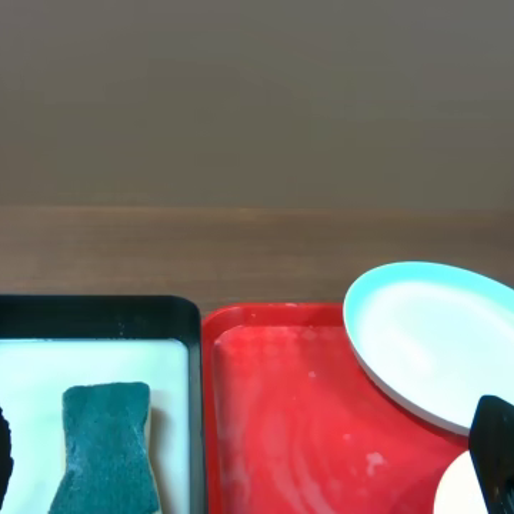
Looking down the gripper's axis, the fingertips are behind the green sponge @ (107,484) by 88 millimetres.
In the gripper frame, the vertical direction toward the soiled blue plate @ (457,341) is down.
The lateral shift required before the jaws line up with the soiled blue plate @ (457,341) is 183 millimetres right.
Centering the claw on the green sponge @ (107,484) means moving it 66 millimetres left and 133 millimetres down.
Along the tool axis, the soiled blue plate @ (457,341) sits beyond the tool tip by 248 millimetres.
